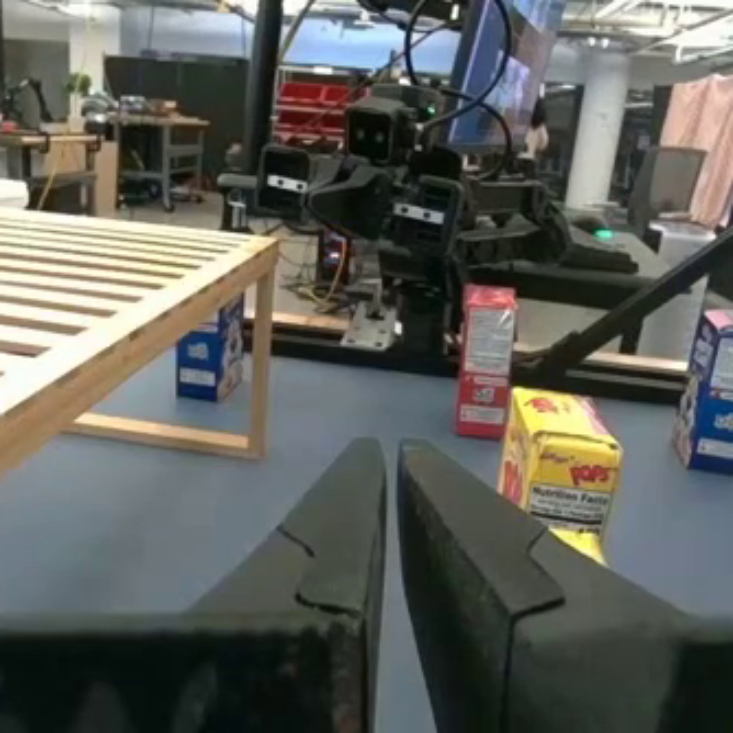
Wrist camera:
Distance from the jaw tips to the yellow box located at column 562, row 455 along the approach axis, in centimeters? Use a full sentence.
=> Only counting the approach direction, the yellow box located at column 562, row 455 is forward of the fingertip plane by 18.7 centimeters.
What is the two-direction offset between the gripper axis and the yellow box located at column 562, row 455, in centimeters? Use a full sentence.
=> Move the gripper 9.5 centimeters to the right and 10.0 centimeters down.
